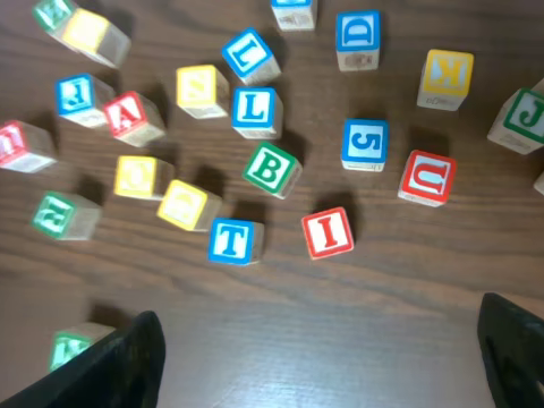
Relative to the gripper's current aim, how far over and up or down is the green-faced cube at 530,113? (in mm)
142 millimetres to the right, then 25 millimetres up
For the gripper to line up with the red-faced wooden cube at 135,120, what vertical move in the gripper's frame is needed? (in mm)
12 millimetres up
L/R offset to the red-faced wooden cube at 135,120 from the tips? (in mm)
134 millimetres to the left
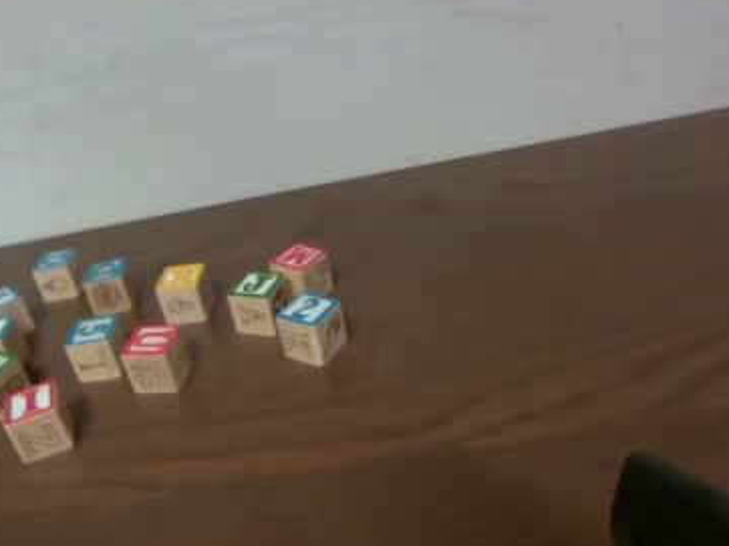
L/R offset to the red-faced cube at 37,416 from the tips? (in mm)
127 millimetres to the left
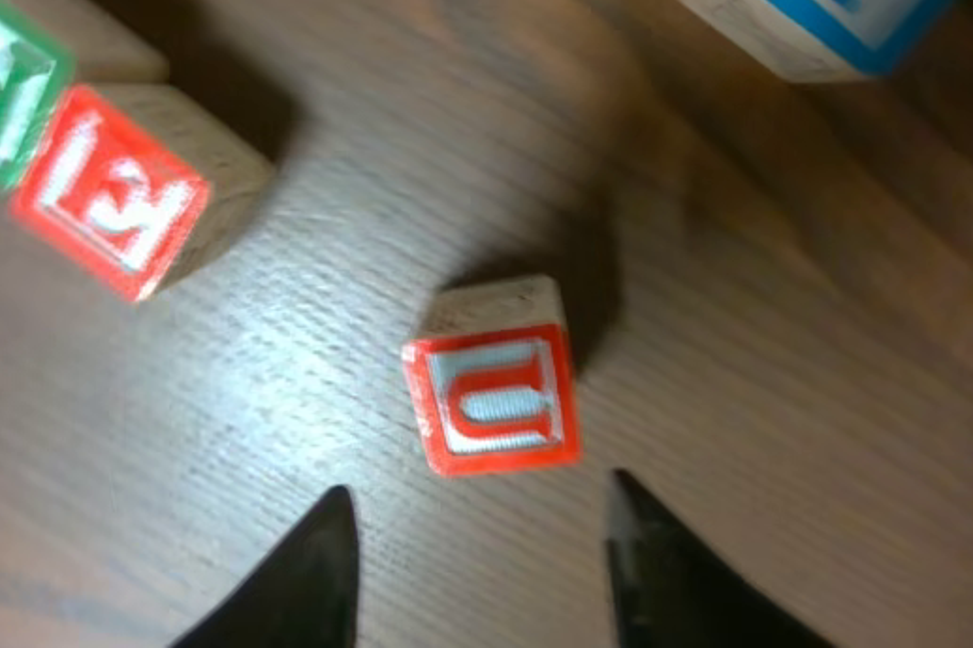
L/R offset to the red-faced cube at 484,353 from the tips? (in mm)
4 millimetres to the right
